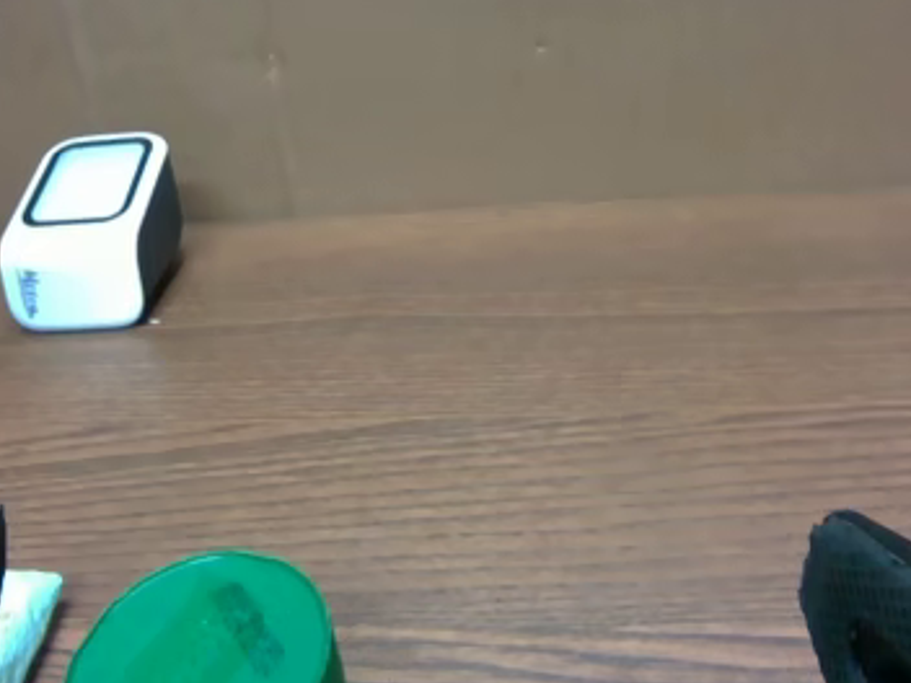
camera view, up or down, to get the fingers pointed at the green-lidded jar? Down.
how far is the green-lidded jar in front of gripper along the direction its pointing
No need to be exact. About 75 millimeters.
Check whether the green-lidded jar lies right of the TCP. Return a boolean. False
